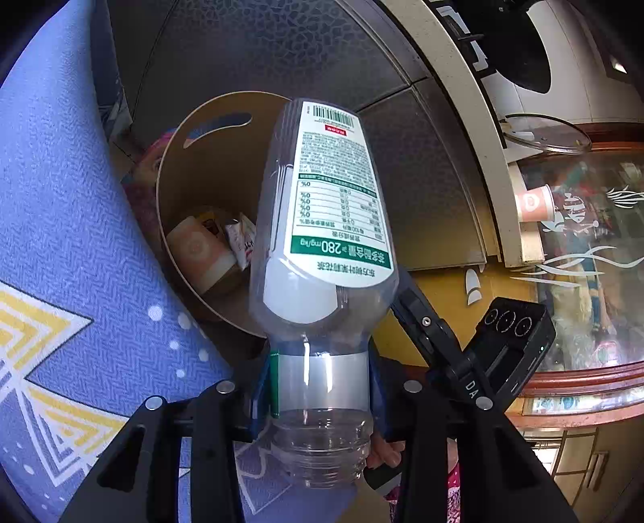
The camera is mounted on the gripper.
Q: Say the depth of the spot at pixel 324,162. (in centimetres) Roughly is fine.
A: Close to 11cm.
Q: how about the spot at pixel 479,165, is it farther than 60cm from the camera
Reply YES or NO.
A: NO
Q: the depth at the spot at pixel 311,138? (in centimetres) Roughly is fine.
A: It's about 12cm away.
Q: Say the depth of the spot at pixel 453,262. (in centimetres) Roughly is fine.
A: Estimated at 47cm.
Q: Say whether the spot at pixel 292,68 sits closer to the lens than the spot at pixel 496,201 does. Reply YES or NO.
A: YES
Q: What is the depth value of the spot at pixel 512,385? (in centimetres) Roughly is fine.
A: 13cm, roughly.
